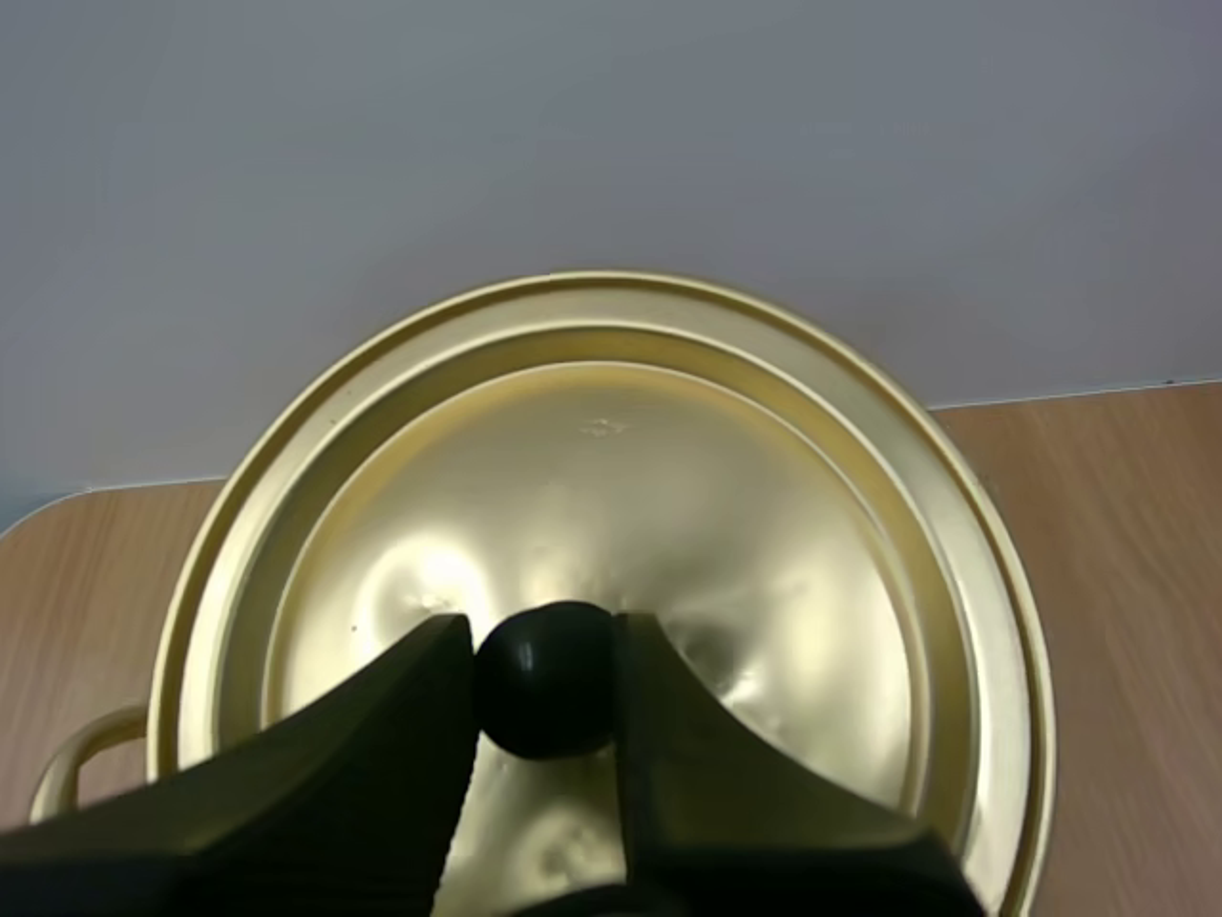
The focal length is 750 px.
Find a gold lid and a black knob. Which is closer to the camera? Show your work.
Gold lid: pixel (631, 461), depth ≈ 15.0 cm
Black knob: pixel (547, 682), depth ≈ 11.9 cm
Depths: 11.9 < 15.0
Closer to the camera: black knob
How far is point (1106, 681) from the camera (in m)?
0.24
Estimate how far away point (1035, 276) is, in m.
0.23
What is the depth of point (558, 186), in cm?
18.4
